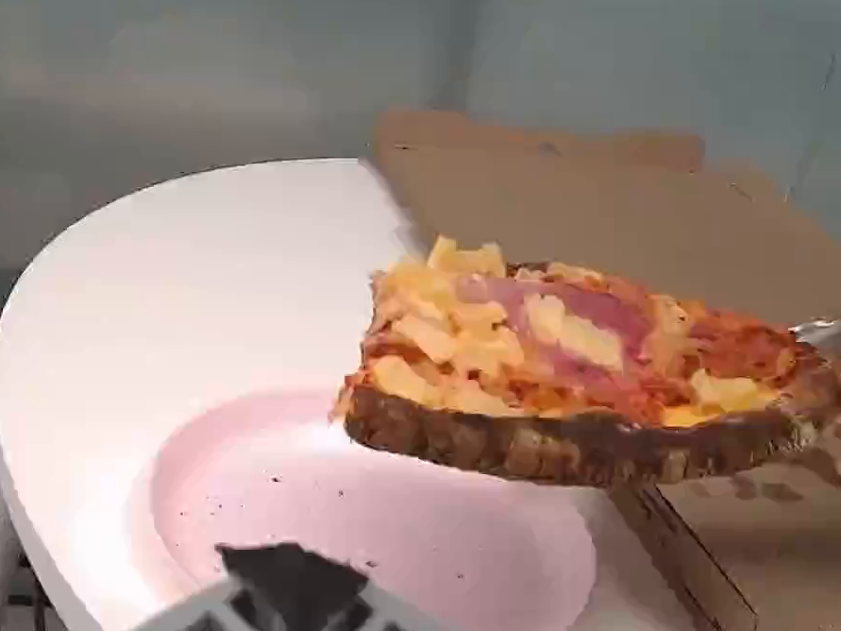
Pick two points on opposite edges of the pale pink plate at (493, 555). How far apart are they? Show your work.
True size ≈ 19.1 cm
Opposite edges: (153, 466), (594, 568)
Size in pixels = √((594 - 153)² + (568 - 466)²) = 453 px
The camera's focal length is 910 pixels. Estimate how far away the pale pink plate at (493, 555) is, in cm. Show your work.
Distance = focal length · true size / size in pixels = 910 · 19.1 / 453 = 38.4 cm
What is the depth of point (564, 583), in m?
0.372
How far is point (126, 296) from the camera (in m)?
0.563
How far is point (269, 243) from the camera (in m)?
0.685
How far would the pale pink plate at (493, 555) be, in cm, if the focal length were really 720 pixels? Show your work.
Distance = focal length · true size / size in pixels = 720 · 19.1 / 453 = 30.4 cm
